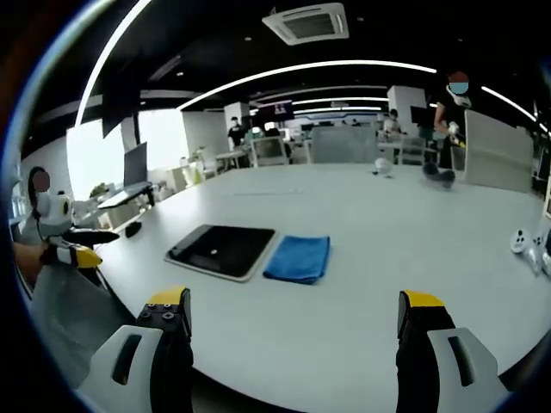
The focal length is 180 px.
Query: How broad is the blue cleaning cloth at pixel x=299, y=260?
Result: Around 3.7 in.
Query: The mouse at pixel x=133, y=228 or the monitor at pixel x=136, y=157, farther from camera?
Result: The monitor.
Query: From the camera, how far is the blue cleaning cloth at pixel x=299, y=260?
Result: Around 11.5 in.
